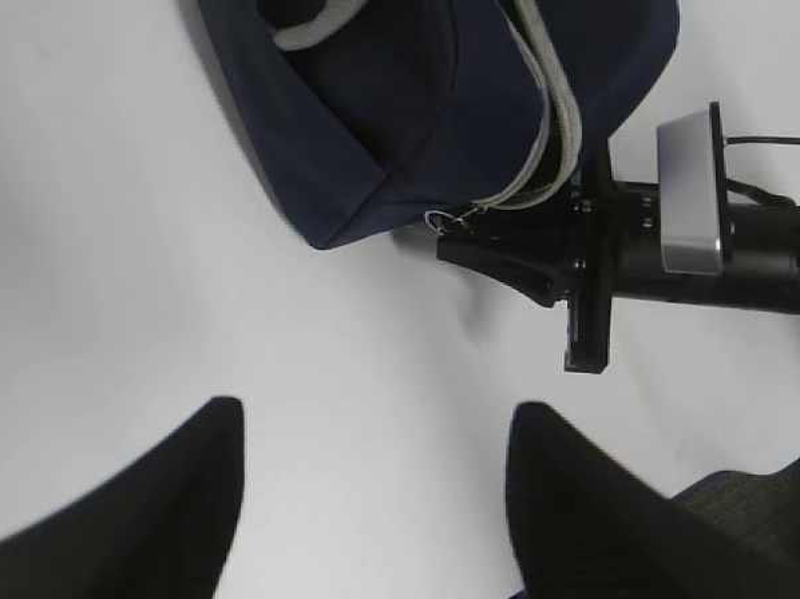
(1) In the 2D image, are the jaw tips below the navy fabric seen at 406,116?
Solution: yes
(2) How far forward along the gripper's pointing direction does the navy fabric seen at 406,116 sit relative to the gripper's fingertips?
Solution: 17.0 cm
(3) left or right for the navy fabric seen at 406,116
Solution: right
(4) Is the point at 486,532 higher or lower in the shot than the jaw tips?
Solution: lower
